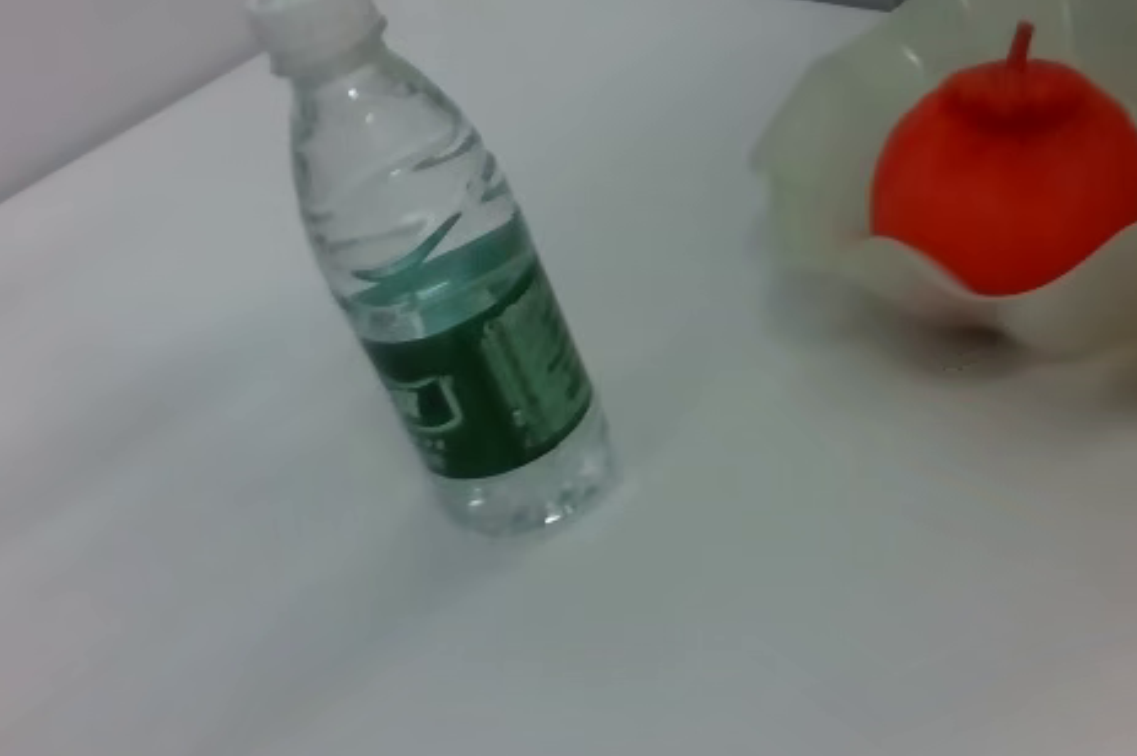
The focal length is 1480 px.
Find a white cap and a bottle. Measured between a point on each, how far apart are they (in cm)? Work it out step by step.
White cap: pixel (315, 11), depth: about 37.9 cm
Bottle: pixel (418, 236), depth: about 40.5 cm
Offset across the image: about 5.8 cm
Depth offset = 40.5 - 37.9 = 2.6 cm
Total distance = sqrt(offset across the image^2 + depth offset^2) = sqrt(5.8^2 + 2.6^2) = 6.4 cm
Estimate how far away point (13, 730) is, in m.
0.478
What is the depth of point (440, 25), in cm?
87.1
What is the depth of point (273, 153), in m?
0.801
